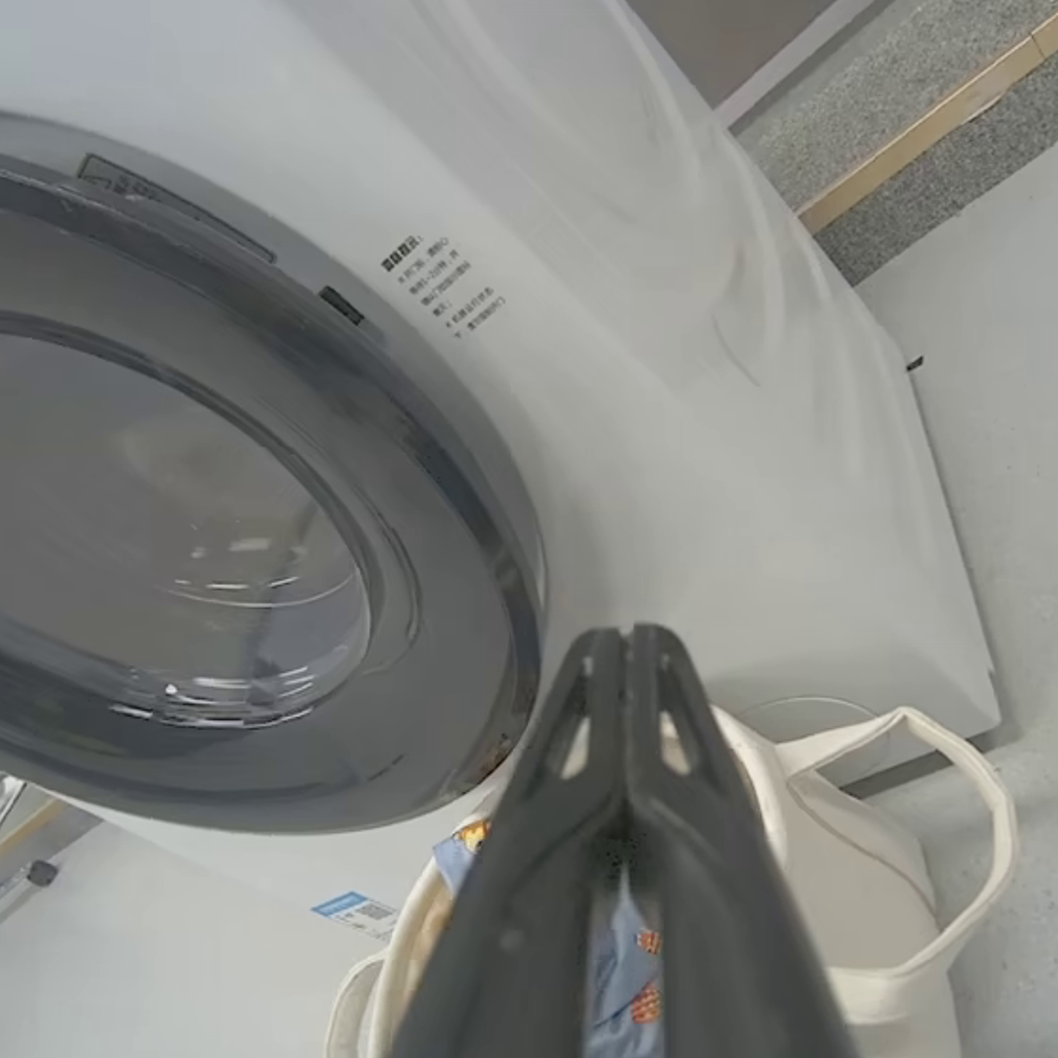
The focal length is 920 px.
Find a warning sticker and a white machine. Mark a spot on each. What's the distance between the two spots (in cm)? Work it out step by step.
Warning sticker: at (429, 264), depth ≈ 38.3 cm
White machine: at (210, 340), depth ≈ 37.3 cm
Offset across the image ≈ 9.3 cm
Depth offset = 38.3 - 37.3 = 1.0 cm
Straight-line distance = √(offset across the image² + depth offset²) = √(9.3² + 1.0²) = 9.4 cm
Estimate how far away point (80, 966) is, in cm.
152.7
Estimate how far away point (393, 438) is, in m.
0.389
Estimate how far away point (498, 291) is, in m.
0.389
